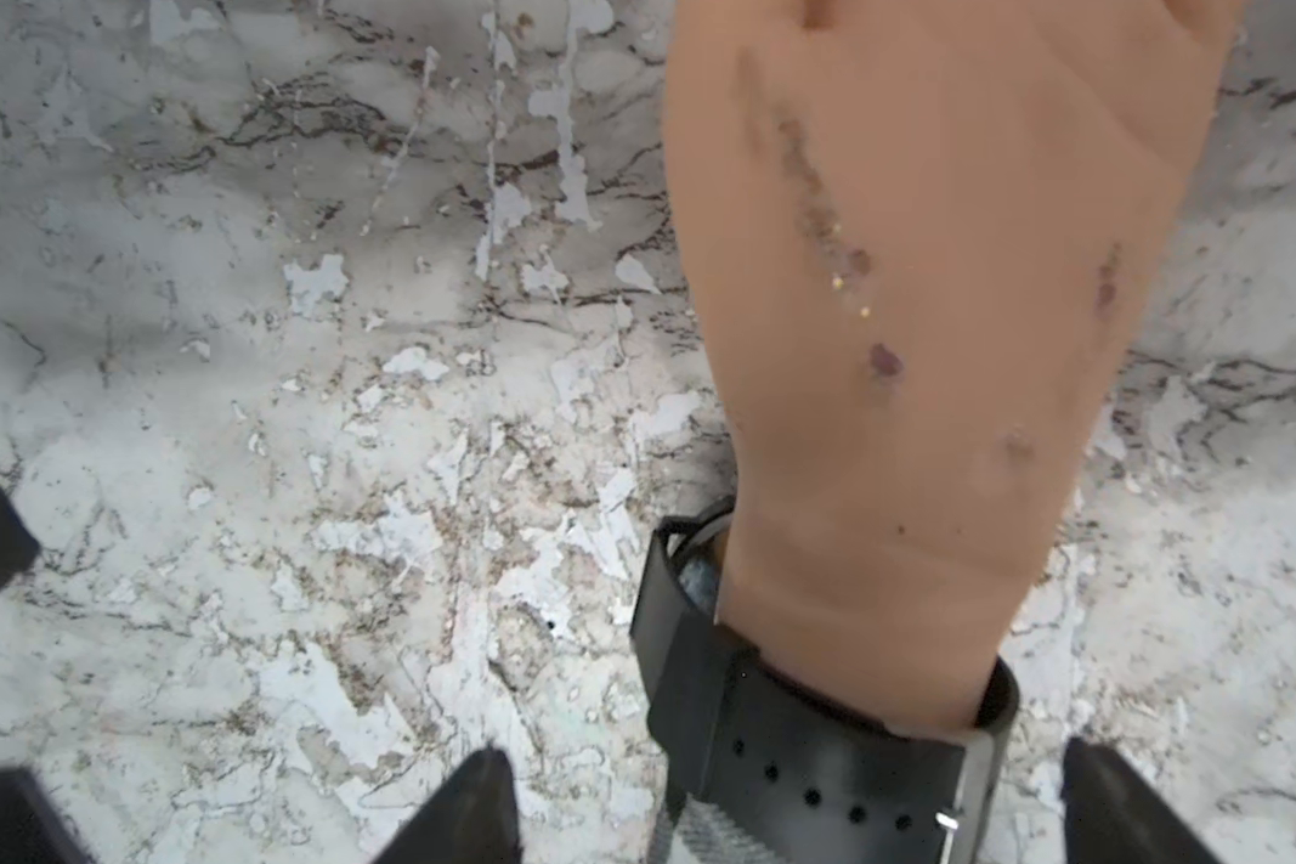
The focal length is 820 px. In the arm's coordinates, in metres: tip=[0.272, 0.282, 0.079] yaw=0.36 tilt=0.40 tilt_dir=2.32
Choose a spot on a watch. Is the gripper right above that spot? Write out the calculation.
Watch: at (864, 795)
Going straight down, the gripper lands at: (793, 718)
Error right in the picture ≈ 0.009 m
Error up in the picture ≈ -0.009 m
Picture right, in the arm's axes = (cos(yaw), sin(yaw)) = (cos(0.36), sin(0.36)) = (0.936, 0.352)
Picture up, in the arm's axes = (-sin(yaw), cos(yaw)) = (-0.352, 0.936)
Move = error right × picture right + error up × picture up = 0.009 × (0.936, 0.352) + (-0.009) × (-0.352, 0.936) = (0.012, -0.005) m
New position = tip + move = (0.272, 0.282) + (0.012, -0.005) = (0.284, 0.277) m
Distance to move = √(0.012² + (-0.005)²) = 0.013 m
Lined up (within 0.02 m)? 0.013 < 0.02, so yes
